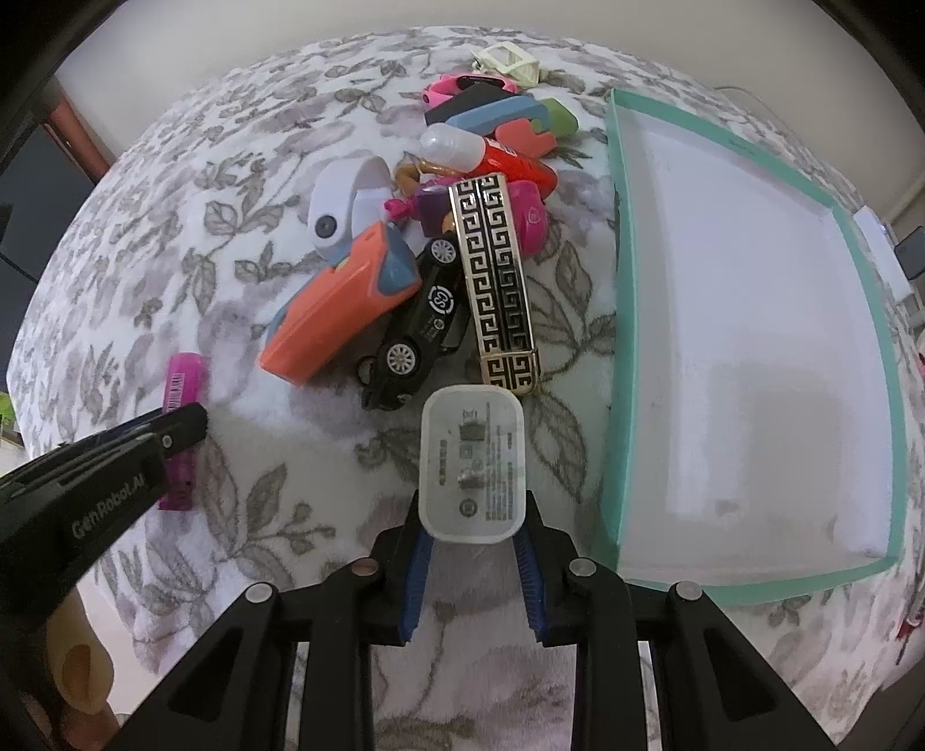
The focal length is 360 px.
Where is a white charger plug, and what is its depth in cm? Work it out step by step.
Location: (473, 463)
Edge pixels: (472, 385), (472, 544)
Apparent span = 544 - 385 = 159 px
Real span: about 4.2 cm
Distance = focal length * real span / apparent span = 360 * 4.2 / 159 = 9.5 cm
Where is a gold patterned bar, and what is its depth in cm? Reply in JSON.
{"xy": [500, 271], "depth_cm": 11.2}
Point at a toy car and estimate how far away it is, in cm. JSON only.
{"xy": [420, 334], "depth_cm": 11.4}
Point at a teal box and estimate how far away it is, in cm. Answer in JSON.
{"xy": [752, 323], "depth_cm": 13.8}
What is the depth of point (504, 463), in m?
0.090
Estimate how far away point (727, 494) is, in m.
0.120
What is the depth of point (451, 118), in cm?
13.4
